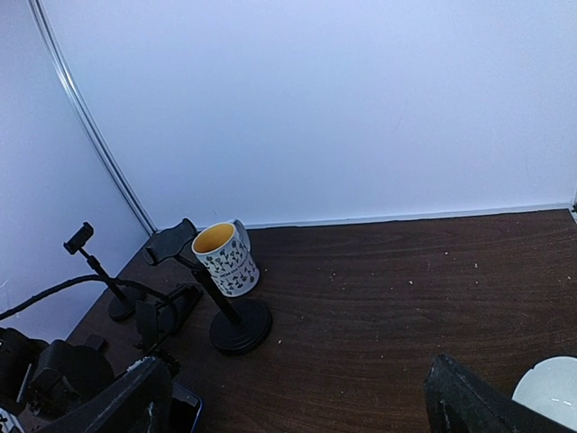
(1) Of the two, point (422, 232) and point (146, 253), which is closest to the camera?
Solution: Point (146, 253).
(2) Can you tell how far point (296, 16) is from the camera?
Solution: Around 0.452 meters.
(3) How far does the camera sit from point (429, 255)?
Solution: Around 0.482 meters.
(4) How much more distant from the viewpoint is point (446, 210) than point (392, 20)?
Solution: Around 0.158 meters.
